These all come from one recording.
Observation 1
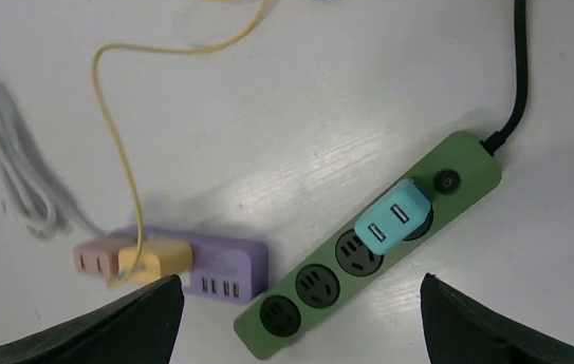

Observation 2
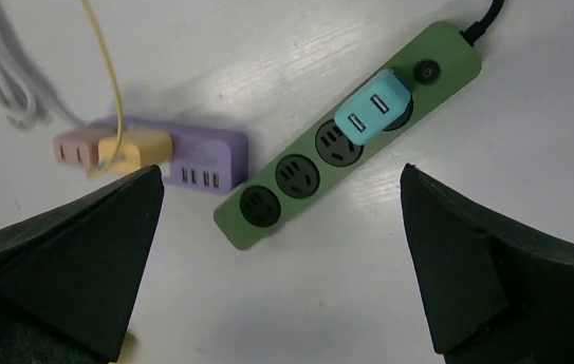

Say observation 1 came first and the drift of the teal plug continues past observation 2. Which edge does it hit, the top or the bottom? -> The top
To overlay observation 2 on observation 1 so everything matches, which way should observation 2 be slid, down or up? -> Down
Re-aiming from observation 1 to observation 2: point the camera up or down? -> Down
